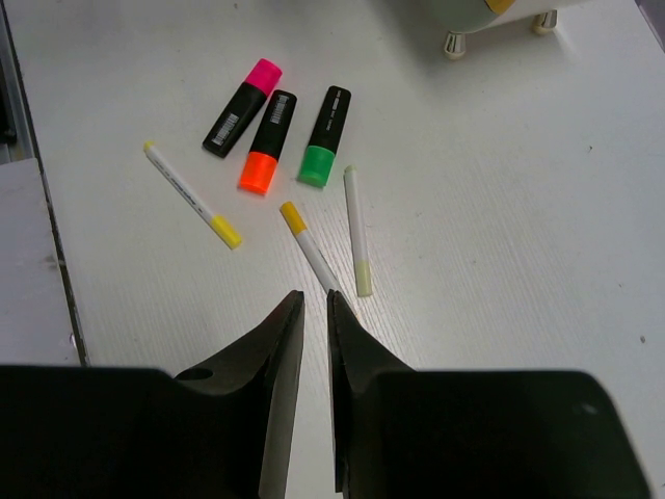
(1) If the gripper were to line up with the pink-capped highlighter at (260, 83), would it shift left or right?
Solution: left
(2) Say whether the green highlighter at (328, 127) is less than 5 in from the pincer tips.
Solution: nope
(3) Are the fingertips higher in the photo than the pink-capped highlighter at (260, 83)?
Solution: nope
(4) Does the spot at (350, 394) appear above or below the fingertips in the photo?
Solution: below
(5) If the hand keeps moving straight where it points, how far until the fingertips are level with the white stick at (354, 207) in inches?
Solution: 7.5
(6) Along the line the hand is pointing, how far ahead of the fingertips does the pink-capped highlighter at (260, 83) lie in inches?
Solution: 11.2
